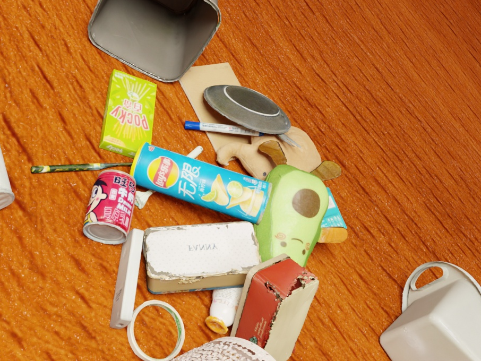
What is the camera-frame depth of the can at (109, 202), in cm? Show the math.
Edges: (119, 171), (102, 243)
Real size across the view ≈ 10.9 cm
Size in pixels = √((119 - 102)² + (243 - 171)²) = 74 px
Focal length ≈ 490 px
Distance = focal length × real size / size in pixels = 490 × 10.9 / 74 = 72.2 cm
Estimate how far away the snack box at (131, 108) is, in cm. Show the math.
Edges: (135, 76), (123, 155)
Real size across the view ≈ 13.7 cm
Size in pixels = √((135 - 123)² + (155 - 76)²) = 80 px
Distance = focal length × real size / size in pixels = 490 × 13.7 / 80 = 83.9 cm
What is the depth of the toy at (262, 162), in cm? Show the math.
Edges: (219, 163), (311, 139)
Real size across the view ≈ 18.0 cm
Size in pixels = √((311 - 219)² + (163 - 139)²) = 95 px
Distance = focal length × real size / size in pixels = 490 × 18.0 / 95 = 92.8 cm
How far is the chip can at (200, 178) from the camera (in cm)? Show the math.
Edges: (133, 160), (266, 204)
Real size across the view ≈ 21.7 cm
Size in pixels = √((266 - 133)² + (204 - 160)²) = 140 px
Distance = focal length × real size / size in pixels = 490 × 21.7 / 140 = 76.0 cm
